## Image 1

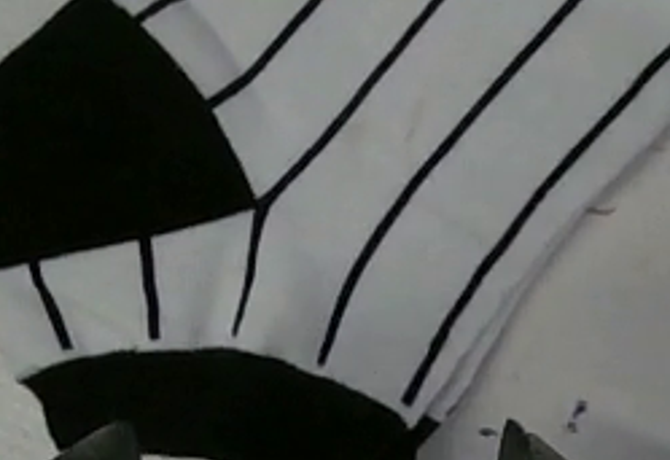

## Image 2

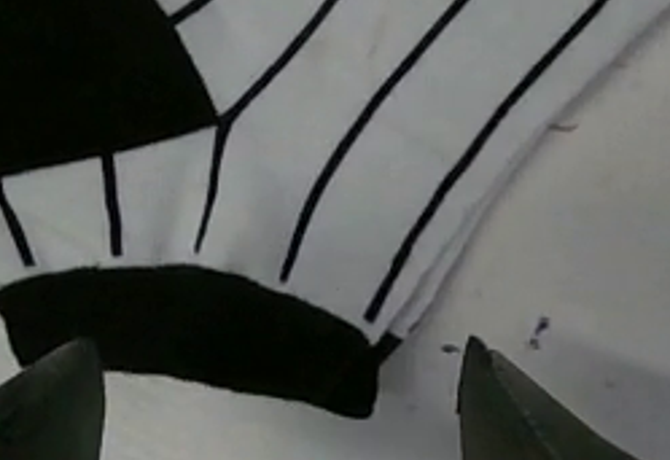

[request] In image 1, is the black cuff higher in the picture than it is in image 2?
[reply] No
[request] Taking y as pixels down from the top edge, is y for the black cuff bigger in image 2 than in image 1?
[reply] No
